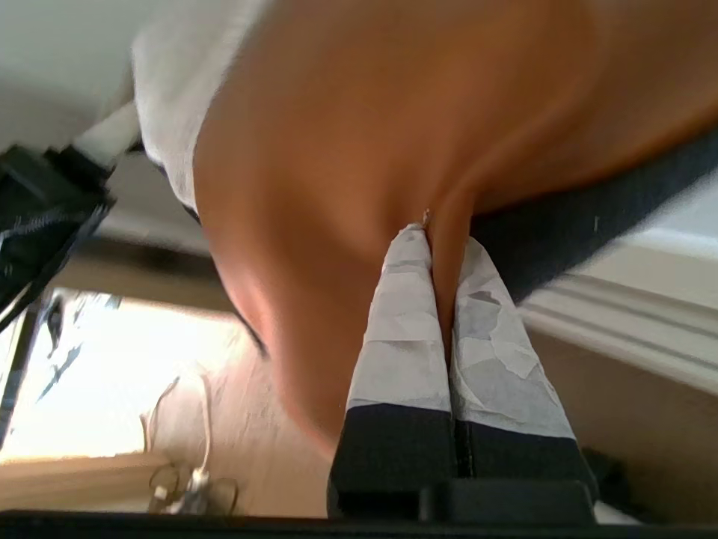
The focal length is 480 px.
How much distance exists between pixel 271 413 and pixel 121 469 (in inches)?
29.97

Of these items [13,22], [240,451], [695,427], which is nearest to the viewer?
[13,22]

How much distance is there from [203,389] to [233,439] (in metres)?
0.286

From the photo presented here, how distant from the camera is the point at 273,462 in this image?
1.498 metres

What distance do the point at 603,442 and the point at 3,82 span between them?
93.3cm

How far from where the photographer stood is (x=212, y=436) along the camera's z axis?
182.3 cm

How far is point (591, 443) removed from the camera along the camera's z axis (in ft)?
2.608

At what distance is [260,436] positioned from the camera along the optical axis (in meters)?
1.573

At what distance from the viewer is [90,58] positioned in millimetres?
489

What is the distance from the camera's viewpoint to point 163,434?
2160 mm

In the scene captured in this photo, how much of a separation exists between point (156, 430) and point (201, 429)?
472mm

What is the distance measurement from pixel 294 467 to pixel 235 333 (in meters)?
0.548

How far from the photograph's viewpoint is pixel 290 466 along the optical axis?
142.9 cm

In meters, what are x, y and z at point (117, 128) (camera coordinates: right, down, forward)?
(-0.178, -0.104, 0.367)

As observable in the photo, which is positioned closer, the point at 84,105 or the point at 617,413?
the point at 84,105

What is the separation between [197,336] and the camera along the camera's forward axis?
1999 millimetres

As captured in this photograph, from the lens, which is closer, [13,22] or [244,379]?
[13,22]

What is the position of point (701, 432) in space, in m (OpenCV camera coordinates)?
(0.511, 0.243, 0.683)

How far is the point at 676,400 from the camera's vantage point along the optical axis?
711 millimetres

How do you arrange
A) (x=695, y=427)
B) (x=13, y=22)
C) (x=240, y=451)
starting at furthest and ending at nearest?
(x=240, y=451)
(x=695, y=427)
(x=13, y=22)

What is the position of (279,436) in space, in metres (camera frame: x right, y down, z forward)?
(-0.243, 0.510, 1.492)

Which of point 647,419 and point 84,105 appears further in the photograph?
point 647,419

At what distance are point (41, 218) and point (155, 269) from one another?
0.403 m
